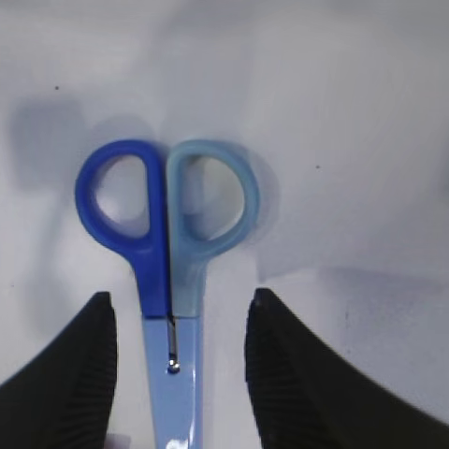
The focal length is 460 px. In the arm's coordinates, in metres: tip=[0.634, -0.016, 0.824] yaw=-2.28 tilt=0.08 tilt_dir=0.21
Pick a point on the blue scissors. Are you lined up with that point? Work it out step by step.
Blue scissors: at (166, 234)
Where the gripper would land: (180, 270)
Offset right in the picture ≈ -0.003 m
Offset up in the picture ≈ 0.010 m
Picture right, in the arm's axes = (cos(yaw), sin(yaw)) = (cos(-2.28), sin(-2.28)) = (-0.651, -0.759)
Picture up, in the arm's axes = (-sin(yaw), cos(yaw)) = (0.759, -0.651)
Move = offset right * picture right + offset up * picture up = -0.003 * (-0.651, -0.759) + 0.010 * (0.759, -0.651) = (0.010, -0.004) m
Goal = tip + move = (0.634, -0.016) + (0.010, -0.004) = (0.644, -0.020) m
Length of the move = sqrt(0.010^2 + (-0.004)^2) = 0.011 m
Lined up (within 0.02 m)? 0.011 < 0.02, so yes
